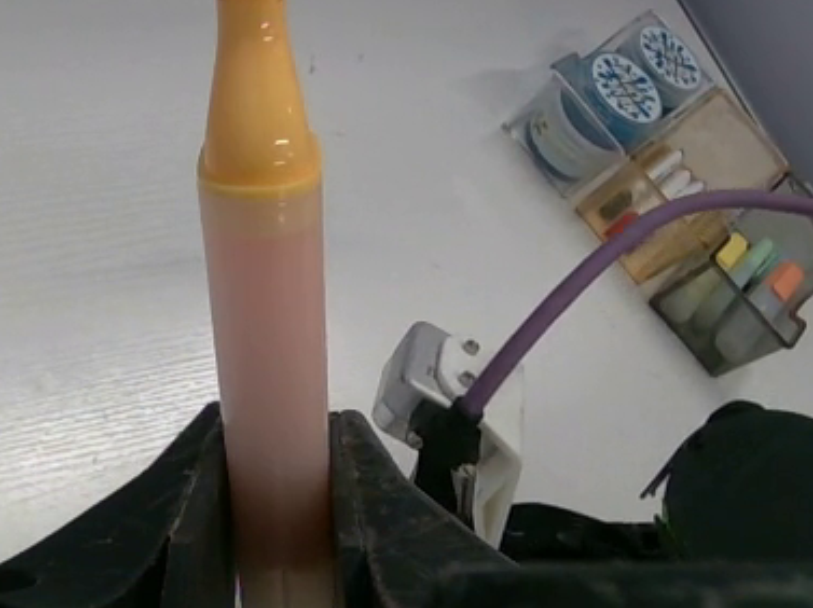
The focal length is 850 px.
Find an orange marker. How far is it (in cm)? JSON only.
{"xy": [262, 158], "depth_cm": 9.3}
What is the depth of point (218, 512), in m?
0.10
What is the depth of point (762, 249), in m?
0.66
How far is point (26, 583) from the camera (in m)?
0.07
